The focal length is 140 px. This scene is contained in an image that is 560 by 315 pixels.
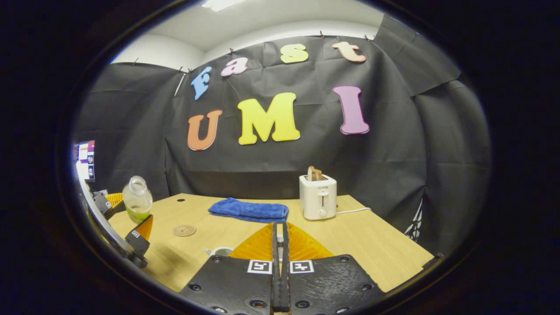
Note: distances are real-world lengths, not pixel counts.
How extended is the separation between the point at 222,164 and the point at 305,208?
55.0 cm

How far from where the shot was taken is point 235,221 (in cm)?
46.9

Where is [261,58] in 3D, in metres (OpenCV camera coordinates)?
(-0.159, -0.903, 0.805)

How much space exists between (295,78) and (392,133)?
667 millimetres

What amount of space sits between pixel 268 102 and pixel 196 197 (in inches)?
31.75

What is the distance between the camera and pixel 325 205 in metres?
0.448

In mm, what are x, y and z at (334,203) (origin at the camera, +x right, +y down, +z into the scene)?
(187, 172, 454)

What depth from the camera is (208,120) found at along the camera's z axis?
843 mm

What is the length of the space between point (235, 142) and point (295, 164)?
14.70 inches

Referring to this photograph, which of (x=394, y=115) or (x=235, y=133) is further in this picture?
(x=235, y=133)

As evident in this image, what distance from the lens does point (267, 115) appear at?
0.751 m

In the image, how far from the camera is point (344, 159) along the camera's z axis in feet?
2.130

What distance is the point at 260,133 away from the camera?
0.750 meters

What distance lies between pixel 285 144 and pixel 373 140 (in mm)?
456

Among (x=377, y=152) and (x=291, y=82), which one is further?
(x=291, y=82)

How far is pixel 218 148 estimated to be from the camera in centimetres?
79.1

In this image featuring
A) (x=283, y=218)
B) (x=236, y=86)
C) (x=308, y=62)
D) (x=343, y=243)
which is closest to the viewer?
(x=343, y=243)

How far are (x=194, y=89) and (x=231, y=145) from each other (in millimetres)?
797

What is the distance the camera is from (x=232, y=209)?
20.99 inches

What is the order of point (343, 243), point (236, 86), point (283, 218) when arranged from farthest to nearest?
point (236, 86)
point (283, 218)
point (343, 243)

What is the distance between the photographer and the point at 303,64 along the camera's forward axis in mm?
725

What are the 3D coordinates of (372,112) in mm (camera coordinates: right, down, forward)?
(466, -284, 569)

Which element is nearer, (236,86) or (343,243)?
(343,243)
